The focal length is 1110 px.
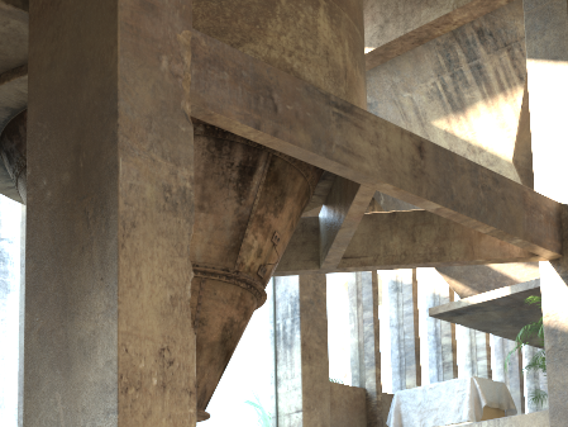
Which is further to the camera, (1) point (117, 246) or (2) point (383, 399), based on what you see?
(2) point (383, 399)

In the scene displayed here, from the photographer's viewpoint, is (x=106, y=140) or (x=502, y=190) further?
(x=502, y=190)

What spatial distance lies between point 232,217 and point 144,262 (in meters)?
3.40

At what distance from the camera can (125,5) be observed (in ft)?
25.7

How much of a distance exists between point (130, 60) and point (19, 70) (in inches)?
112

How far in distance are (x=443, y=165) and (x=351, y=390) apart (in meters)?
5.67

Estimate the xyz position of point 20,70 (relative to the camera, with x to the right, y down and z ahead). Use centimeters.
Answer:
(-227, -119, 1024)

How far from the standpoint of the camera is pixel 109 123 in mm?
7552

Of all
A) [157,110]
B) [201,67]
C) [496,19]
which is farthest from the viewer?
[496,19]

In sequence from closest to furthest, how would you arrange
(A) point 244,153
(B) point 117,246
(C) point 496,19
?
(B) point 117,246, (A) point 244,153, (C) point 496,19

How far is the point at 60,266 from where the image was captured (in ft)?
25.0

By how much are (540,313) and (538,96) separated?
4266 millimetres

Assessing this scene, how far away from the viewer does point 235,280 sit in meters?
10.8

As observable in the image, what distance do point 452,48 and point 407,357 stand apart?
473cm

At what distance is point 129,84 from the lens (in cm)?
764

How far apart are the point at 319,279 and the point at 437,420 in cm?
279

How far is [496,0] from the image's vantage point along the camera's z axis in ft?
48.9

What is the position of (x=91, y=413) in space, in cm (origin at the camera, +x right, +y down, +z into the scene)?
(-122, 125, 700)

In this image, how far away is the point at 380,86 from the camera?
16552mm

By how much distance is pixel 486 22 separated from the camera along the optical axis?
50.0 ft

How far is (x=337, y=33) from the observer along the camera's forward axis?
11076 millimetres

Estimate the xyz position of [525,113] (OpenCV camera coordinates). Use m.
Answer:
(3.27, -1.33, 15.45)
